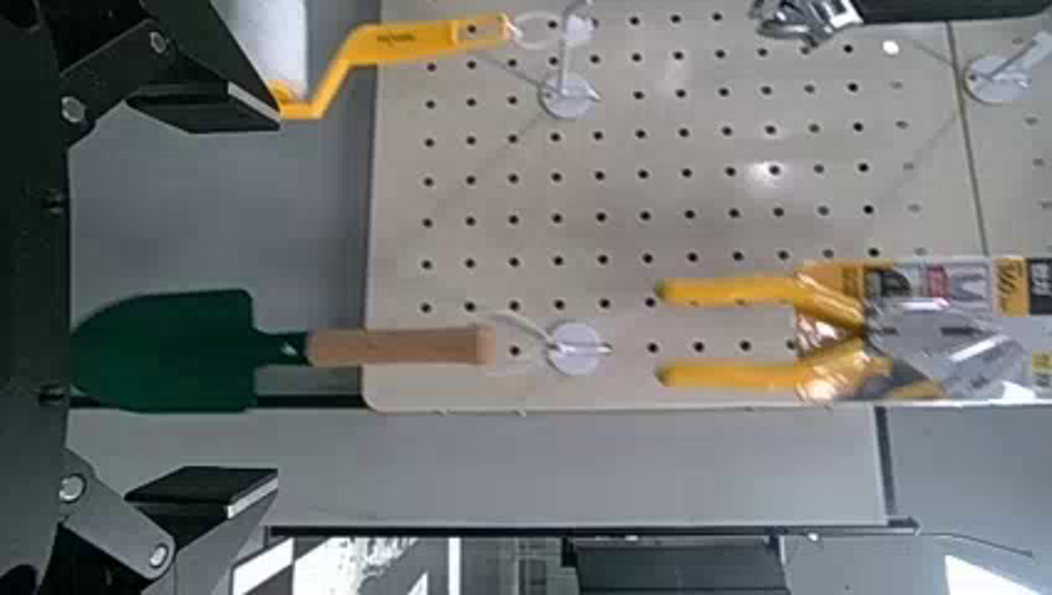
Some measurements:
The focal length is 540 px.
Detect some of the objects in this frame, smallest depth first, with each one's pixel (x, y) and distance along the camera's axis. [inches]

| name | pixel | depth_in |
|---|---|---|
| yellow handled pliers | [842, 368] | 10.1 |
| yellow handled pliers | [370, 45] | 11.9 |
| white pegboard hook | [571, 348] | 13.4 |
| beige pegboard | [1011, 142] | 13.8 |
| white pegboard hook | [991, 78] | 14.0 |
| beige pegboard | [710, 147] | 14.2 |
| white pegboard hook | [566, 95] | 14.5 |

